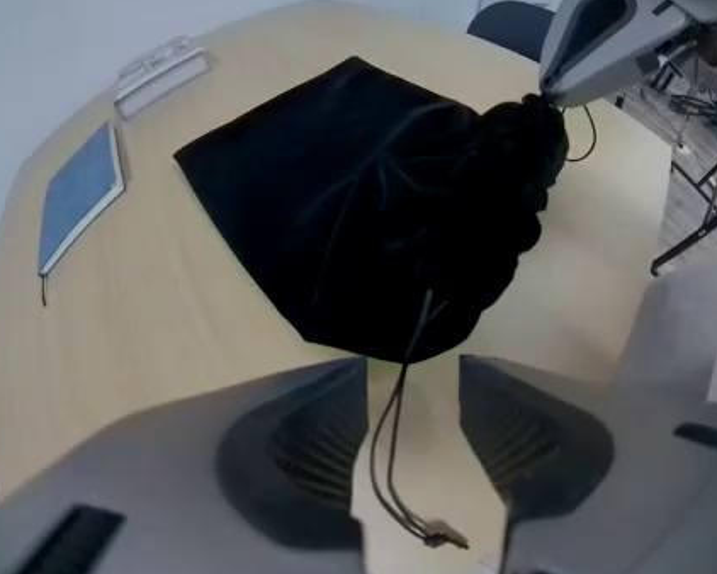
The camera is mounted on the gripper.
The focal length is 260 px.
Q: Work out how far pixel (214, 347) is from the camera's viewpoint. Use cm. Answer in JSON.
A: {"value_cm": 16}
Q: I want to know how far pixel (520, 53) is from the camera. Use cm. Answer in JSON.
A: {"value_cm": 45}
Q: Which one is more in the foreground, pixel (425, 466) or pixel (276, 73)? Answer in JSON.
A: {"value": "pixel (425, 466)"}
